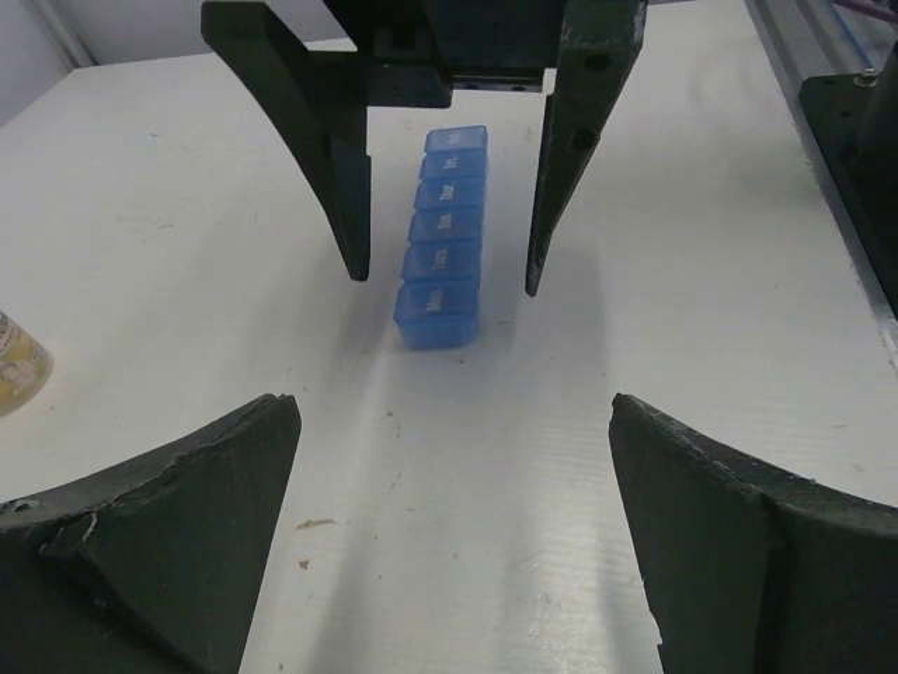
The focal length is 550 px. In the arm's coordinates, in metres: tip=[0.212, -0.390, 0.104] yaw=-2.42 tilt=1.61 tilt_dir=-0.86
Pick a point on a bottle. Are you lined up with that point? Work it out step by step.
Bottle: at (25, 364)
Going straight down, the gripper lands at: (487, 532)
Gap right in the image ≈ -0.241 m
Gap up in the image ≈ 0.097 m
Image right, in the arm's axes = (cos(yaw), sin(yaw)) = (cos(-2.42), sin(-2.42)) = (-0.751, -0.661)
Image up, in the arm's axes = (-sin(yaw), cos(yaw)) = (0.661, -0.751)
Move = gap right × image right + gap up × image up = -0.241 × (-0.751, -0.661) + 0.097 × (0.661, -0.751) = (0.245, 0.086) m
Goal = tip + move = (0.212, -0.390) + (0.245, 0.086) = (0.457, -0.304) m
Distance to move = √(0.245² + 0.086²) = 0.260 m
Lined up (within 0.02 m)? 0.260 ≥ 0.02, so no
